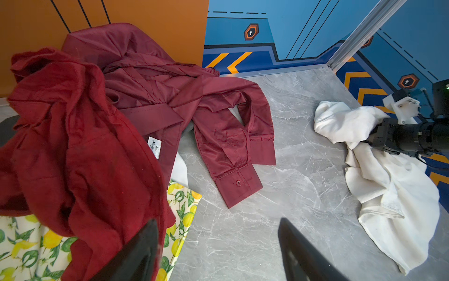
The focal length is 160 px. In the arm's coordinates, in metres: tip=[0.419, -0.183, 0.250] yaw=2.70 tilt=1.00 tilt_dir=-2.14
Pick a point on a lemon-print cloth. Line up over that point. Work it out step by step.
Lemon-print cloth: pixel (183, 198)
Going straight down, the gripper lands at: (193, 233)
Offset right in the image ~ -0.025 m
Offset up in the image ~ 0.056 m
Image right, in the arm's axes = (cos(yaw), sin(yaw)) = (cos(2.70), sin(2.70)) = (-0.904, 0.427)
Image up, in the arm's axes = (-sin(yaw), cos(yaw)) = (-0.427, -0.904)
Move = offset right * image right + offset up * image up = -0.025 * (-0.904, 0.427) + 0.056 * (-0.427, -0.904) = (-0.001, -0.061) m
Goal = tip + move = (0.419, -0.183) + (-0.001, -0.061) = (0.418, -0.244) m
Length of the move = sqrt((-0.001)**2 + (-0.061)**2) = 0.061 m
Lined up before moving (within 0.02 m)? 0.061 >= 0.02, so no
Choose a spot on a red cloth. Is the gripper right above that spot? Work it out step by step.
Red cloth: pixel (81, 176)
Going straight down, the gripper lands at: (193, 233)
Offset right in the image ~ -0.144 m
Offset up in the image ~ 0.056 m
Image right, in the arm's axes = (cos(yaw), sin(yaw)) = (cos(2.70), sin(2.70)) = (-0.904, 0.427)
Image up, in the arm's axes = (-sin(yaw), cos(yaw)) = (-0.427, -0.904)
Move = offset right * image right + offset up * image up = -0.144 * (-0.904, 0.427) + 0.056 * (-0.427, -0.904) = (0.106, -0.112) m
Goal = tip + move = (0.419, -0.183) + (0.106, -0.112) = (0.525, -0.295) m
Length of the move = sqrt(0.106**2 + (-0.112)**2) = 0.154 m
Lined up (within 0.02 m)? 0.154 >= 0.02, so no
